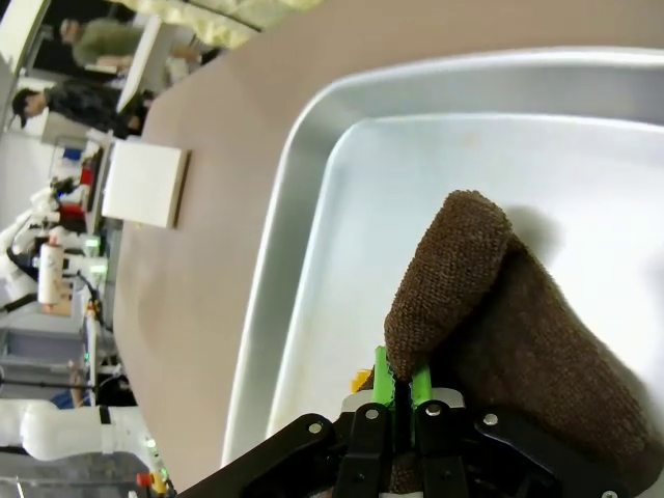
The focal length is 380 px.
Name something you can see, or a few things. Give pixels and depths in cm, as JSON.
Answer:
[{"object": "cloth", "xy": [488, 312], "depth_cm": 12.0}]

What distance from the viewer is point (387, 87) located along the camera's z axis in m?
0.172

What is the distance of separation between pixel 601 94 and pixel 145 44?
1776mm

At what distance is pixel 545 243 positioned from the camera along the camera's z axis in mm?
125

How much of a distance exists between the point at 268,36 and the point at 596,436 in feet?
1.297

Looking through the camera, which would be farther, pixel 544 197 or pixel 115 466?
pixel 115 466

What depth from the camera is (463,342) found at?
4.91 inches

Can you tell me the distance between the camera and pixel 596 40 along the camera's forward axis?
0.350 feet

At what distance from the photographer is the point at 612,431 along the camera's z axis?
0.078m

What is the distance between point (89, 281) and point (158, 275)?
182.2 centimetres

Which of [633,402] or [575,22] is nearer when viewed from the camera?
[633,402]

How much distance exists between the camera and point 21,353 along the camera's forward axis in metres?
3.930

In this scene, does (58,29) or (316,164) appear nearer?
(316,164)

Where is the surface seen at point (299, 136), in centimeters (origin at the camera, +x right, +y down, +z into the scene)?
(-1.6, -7.5, 22.0)

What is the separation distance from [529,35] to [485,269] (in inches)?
4.47

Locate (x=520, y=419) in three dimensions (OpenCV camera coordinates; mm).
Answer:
(52, 43, 87)

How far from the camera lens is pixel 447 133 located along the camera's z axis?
0.537 ft

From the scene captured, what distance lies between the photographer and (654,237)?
0.092 m
